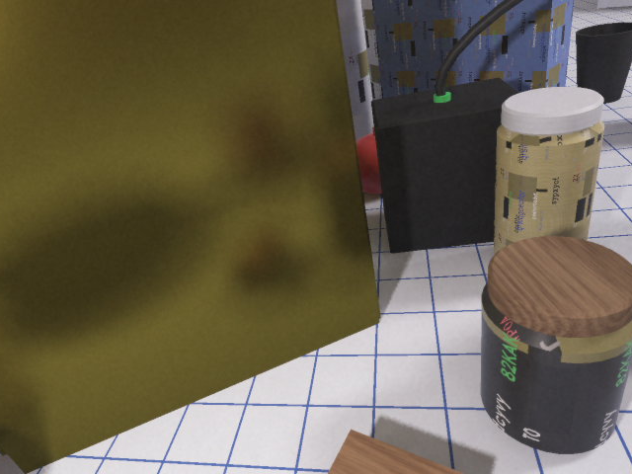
The jar @ [547, 164] has a depth from the camera of 30 cm.
Between the cup @ [606, 57] and pixel [530, 458], the one closer to the camera is pixel [530, 458].
The distance separating the jar @ [547, 164] and the cup @ [606, 57] is roughly 43 cm.
Between pixel [147, 85] and pixel [288, 386], the one more in the foreground is pixel [147, 85].
From the viewpoint of this photo, pixel [0, 96] is 19 cm away.
As far as I can tell, pixel [609, 235] is 39 cm from the camera.
Measured in 3D, the distance from pixel [288, 386] to pixel [147, 85] is 21 cm.
A string stretched from pixel [0, 96] to pixel [382, 283] would measure 30 cm.
